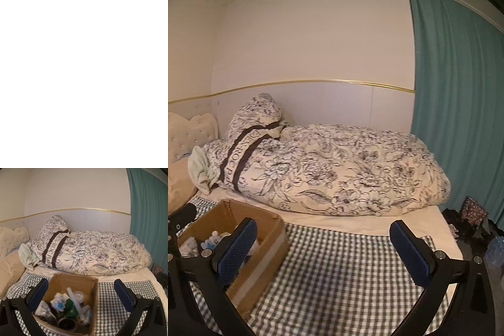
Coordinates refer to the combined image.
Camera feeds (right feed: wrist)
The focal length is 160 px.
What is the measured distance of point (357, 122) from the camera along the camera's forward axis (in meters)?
1.217

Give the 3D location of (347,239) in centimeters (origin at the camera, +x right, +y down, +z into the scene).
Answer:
(4.2, 23.9, 49.9)

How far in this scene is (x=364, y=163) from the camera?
2.397ft

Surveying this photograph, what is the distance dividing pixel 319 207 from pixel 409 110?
1.013m

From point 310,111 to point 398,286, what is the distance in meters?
1.264

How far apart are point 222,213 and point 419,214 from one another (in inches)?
30.23

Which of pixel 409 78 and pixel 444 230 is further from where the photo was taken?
pixel 409 78

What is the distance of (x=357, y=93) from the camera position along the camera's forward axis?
1.127 metres

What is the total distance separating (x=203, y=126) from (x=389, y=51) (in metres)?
1.889

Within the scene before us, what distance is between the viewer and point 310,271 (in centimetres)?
38.0

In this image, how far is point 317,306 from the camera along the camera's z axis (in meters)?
0.276

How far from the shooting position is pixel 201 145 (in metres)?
1.208

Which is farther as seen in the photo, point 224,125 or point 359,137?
point 224,125

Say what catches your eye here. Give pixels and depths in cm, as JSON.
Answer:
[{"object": "box", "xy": [262, 248], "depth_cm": 28.1}]

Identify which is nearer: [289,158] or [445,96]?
[289,158]

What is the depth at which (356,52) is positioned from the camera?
1.000m

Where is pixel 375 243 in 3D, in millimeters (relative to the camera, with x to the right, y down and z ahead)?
(135, 247, 478)

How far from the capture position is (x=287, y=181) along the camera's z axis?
597 mm
